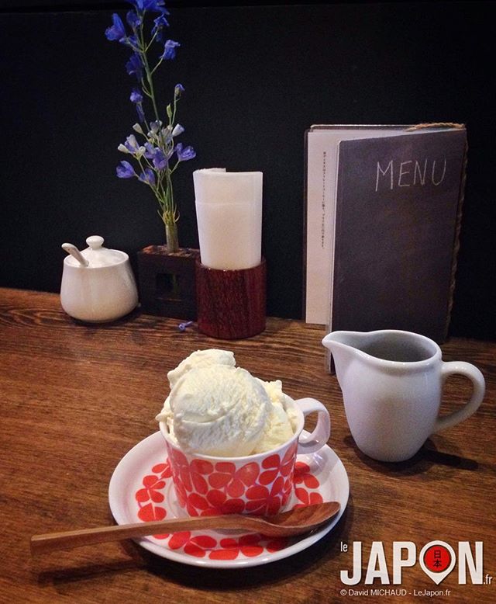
**Question:** From the image, estimate how long the white saucer at (213, 545) really is. Give it in cm. Round it.
**Answer:** 14 cm

**Question:** Could you tell me whether the chalkboard menu cover at (383, 226) would fit into a gap 23 cm wide? True or false?
**Answer:** true

**Question:** Depth-wise, the wooden spoon at (194, 522) or the chalkboard menu cover at (383, 226): which comes first?
**Answer:** the wooden spoon

**Question:** What is the depth value of the red and white floral cup at (246, 471) in cm? Round it.
**Answer:** 47 cm

**Question:** The wooden spoon at (194, 522), length end to end in cm? Round it.
**Answer:** 18 cm

**Question:** If I'm looking through this camera, how far away is the white ceramic pitcher at (395, 390) in cm? Round it.
**Answer:** 52 cm

**Question:** How wide does the hand have to open to take the white ceramic pitcher at (395, 390) in cm? Round it.
**Answer:** 10 cm

**Question:** How far should the jaws open to grab the red and white floral cup at (246, 471) in cm? Round it.
**Answer:** 8 cm

